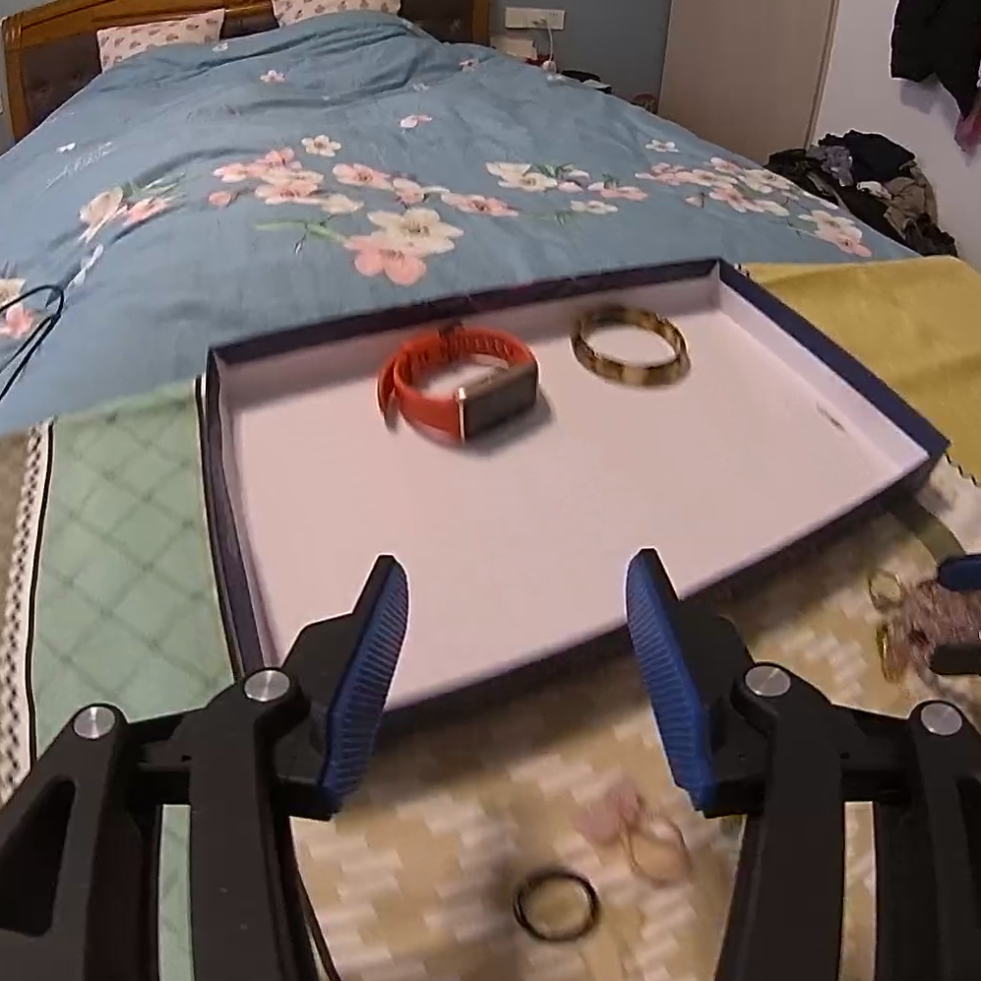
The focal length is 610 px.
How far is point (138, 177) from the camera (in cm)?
66.4
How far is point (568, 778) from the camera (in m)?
0.155
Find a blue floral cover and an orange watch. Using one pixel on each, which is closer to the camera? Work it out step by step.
Blue floral cover: at (337, 163), depth ~ 75.4 cm
Orange watch: at (467, 412), depth ~ 24.8 cm
Depths: 24.8 < 75.4
Closer to the camera: orange watch
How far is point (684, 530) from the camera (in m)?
0.230
